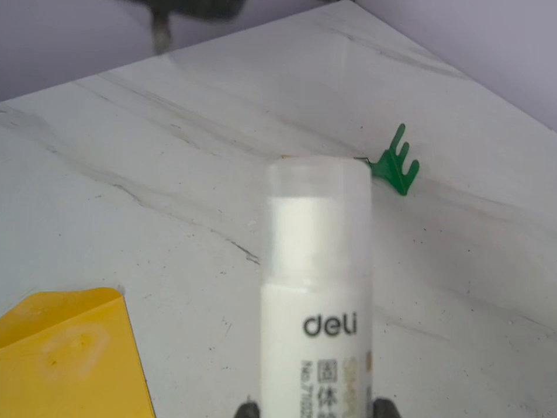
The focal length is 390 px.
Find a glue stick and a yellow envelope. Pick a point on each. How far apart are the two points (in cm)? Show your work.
Glue stick: pixel (317, 291), depth ≈ 7.7 cm
Yellow envelope: pixel (63, 389), depth ≈ 30.4 cm
Offset in the image plane ≈ 22.8 cm
Depth offset = 30.4 - 7.7 = 22.7 cm
Distance = sqrt(offset in the image plane^2 + depth offset^2) = sqrt(22.8^2 + 22.7^2) = 32.2 cm
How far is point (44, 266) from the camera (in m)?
0.371
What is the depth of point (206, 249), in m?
0.393
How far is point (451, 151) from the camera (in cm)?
50.3
